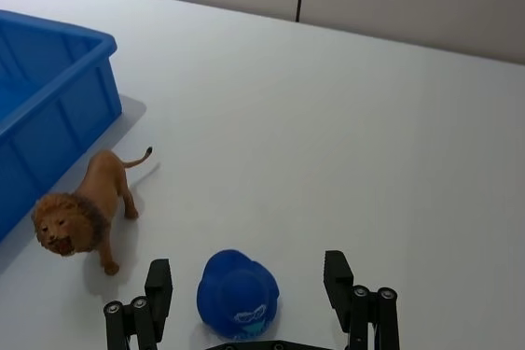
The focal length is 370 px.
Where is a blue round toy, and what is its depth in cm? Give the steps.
Pixel: (237, 297)
Endpoints: (202, 276), (273, 320)
Span in the image = √((273 − 202)² + (320 − 276)²) = 84 px
True span ≈ 4.6 cm
Depth = focal length × true span ÷ span in the image = 370 × 4.6 ÷ 84 = 20.3 cm
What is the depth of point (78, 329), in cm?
21.2
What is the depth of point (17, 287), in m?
0.229
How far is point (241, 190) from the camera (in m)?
0.282
